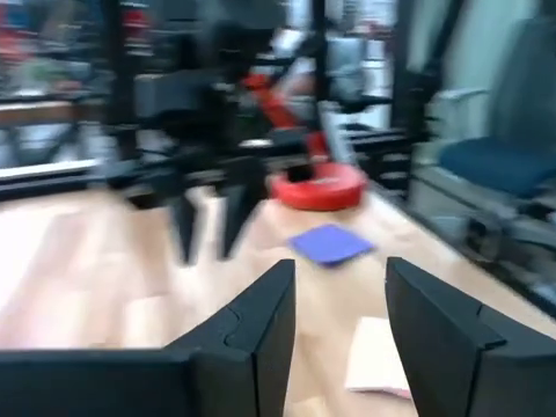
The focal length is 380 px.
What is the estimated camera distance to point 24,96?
166.2 cm

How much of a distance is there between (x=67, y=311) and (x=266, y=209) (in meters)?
0.285

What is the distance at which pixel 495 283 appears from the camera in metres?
0.375

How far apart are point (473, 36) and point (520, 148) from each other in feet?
2.544

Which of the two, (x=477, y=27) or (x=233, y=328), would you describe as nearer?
(x=233, y=328)

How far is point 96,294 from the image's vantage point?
404 millimetres

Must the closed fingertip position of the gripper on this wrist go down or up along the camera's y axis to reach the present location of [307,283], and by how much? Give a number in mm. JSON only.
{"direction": "down", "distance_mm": 60}

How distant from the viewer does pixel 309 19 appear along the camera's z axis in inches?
26.20

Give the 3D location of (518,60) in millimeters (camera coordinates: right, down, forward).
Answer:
(1236, -761, 1816)

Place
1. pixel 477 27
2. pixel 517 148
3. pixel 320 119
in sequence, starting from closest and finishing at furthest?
pixel 320 119
pixel 517 148
pixel 477 27

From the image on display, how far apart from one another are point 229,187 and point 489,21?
234.5 cm

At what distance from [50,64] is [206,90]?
1.833 metres

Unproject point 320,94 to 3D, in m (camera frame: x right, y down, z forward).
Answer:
(0.084, -0.223, 0.730)

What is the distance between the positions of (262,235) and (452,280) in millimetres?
240

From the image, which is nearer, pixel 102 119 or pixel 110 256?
pixel 110 256

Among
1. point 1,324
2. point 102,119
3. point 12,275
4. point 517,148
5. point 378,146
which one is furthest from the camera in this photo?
point 517,148

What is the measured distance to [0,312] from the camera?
38.9cm

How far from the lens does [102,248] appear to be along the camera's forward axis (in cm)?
49.2

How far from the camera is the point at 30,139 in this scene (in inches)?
62.82

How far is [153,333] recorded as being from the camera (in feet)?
1.141

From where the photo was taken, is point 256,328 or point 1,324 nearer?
point 256,328

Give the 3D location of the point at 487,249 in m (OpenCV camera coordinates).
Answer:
(0.230, 0.045, 0.391)

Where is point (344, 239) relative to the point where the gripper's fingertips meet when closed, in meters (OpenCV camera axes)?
(0.066, 0.019, 0.368)

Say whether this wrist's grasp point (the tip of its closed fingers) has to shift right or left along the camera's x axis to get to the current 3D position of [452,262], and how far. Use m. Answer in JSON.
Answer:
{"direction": "right", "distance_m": 0.182}

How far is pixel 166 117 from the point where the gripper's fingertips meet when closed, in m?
0.230

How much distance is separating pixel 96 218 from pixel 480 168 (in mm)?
1691

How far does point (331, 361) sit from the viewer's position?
0.303 meters
